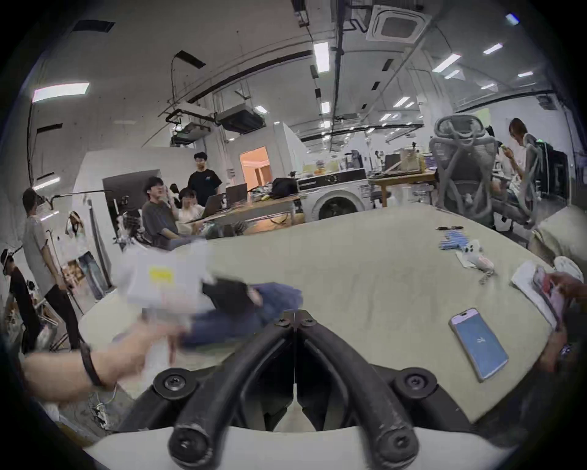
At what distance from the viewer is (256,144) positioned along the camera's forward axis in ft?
19.278

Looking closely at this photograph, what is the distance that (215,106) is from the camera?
4.726 metres

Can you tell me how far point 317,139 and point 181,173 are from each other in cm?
604.1

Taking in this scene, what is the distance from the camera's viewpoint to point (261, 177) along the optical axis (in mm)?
6448

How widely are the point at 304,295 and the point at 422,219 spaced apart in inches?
27.75

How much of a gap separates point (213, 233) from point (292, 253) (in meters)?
1.509

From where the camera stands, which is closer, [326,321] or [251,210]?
[326,321]

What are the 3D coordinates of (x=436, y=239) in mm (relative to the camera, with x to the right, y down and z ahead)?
(528, 14, 501)

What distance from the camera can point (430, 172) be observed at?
118.2 cm

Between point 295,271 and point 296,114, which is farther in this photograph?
point 296,114

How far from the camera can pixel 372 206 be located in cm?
138.3

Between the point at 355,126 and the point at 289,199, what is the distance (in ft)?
26.516

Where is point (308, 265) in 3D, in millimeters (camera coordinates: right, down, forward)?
(52, 104, 586)

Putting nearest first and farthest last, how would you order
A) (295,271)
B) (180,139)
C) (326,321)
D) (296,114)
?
(326,321) < (295,271) < (180,139) < (296,114)

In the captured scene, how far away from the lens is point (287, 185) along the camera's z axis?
1409 millimetres

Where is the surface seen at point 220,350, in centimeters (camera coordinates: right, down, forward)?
(-15.3, 24.1, 29.3)

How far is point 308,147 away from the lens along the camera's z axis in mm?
7542

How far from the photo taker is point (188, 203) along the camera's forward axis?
202.9 centimetres

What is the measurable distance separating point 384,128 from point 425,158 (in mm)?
7452

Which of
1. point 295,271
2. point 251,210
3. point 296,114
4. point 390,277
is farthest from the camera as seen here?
point 296,114

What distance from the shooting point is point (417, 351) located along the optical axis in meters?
0.198

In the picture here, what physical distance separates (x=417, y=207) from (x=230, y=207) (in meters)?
1.527
